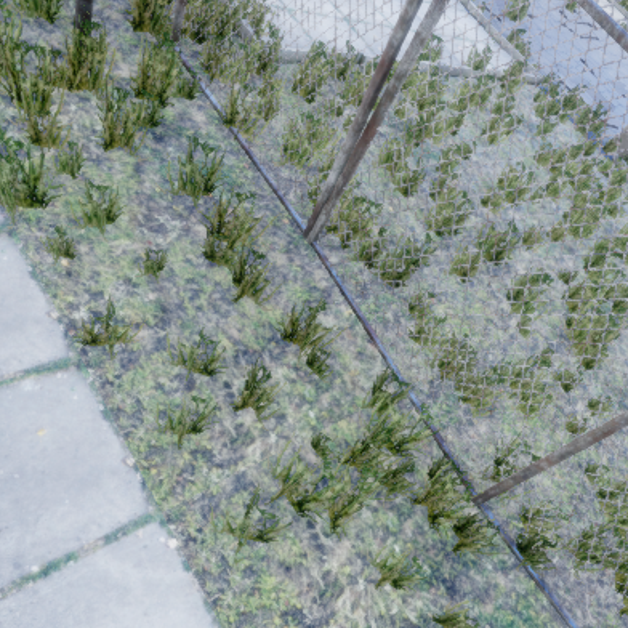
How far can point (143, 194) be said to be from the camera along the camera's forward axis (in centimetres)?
399

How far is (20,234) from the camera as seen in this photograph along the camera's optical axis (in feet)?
11.2

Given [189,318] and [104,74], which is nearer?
[189,318]

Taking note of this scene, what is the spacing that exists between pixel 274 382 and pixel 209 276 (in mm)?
921

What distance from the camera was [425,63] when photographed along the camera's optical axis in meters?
7.34

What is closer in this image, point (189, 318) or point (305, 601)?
point (305, 601)

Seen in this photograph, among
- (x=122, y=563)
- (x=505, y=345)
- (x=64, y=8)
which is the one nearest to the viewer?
(x=122, y=563)

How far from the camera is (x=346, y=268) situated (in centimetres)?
438

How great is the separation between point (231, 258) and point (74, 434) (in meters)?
1.57

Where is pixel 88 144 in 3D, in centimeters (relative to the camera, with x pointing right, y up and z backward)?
(-163, 122, -408)

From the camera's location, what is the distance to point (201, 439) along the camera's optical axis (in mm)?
3007

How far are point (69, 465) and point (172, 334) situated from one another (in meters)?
0.99

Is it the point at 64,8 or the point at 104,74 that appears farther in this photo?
the point at 64,8

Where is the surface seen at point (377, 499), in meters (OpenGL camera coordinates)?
(0.39, -1.12, -2.97)

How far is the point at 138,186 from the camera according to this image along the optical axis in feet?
13.2

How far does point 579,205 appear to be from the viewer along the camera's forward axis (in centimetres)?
646

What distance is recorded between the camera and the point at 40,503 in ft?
8.31

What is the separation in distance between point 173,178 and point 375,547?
3.10 m

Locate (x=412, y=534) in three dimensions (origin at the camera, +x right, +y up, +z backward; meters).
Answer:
(0.63, -1.41, -3.12)

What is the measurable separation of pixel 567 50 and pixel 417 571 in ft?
42.1

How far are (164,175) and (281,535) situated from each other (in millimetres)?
2880

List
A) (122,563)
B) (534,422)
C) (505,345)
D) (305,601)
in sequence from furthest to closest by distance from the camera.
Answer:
(505,345) > (534,422) > (305,601) > (122,563)

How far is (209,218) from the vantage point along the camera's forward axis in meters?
3.82
